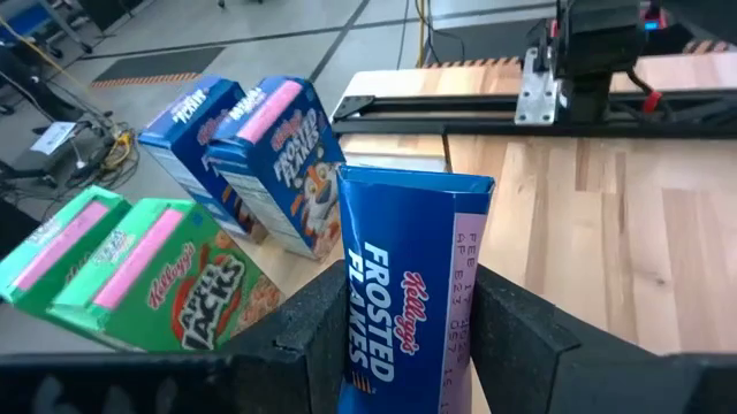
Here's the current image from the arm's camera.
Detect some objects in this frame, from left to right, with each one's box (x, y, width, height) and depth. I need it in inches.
green cereal box: [0, 186, 130, 142]; 7.6 in
green cereal box: [51, 199, 232, 152]; 7.3 in
black floor mat: [91, 47, 134, 40]; 130.8 in

